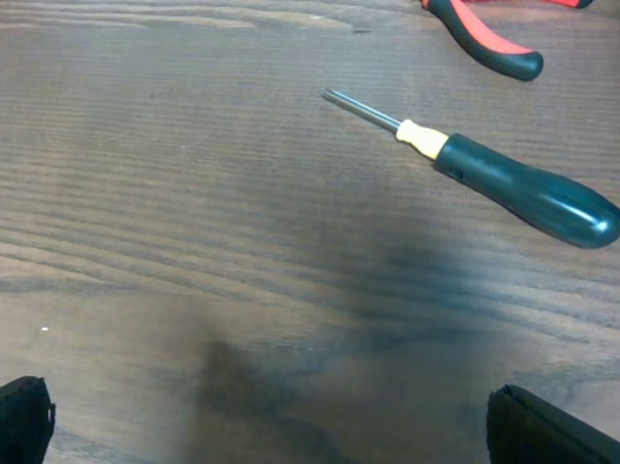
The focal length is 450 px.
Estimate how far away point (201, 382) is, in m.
0.18
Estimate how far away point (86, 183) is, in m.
0.24
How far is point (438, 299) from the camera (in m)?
0.18
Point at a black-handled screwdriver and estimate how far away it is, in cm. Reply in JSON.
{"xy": [517, 196], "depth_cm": 18.7}
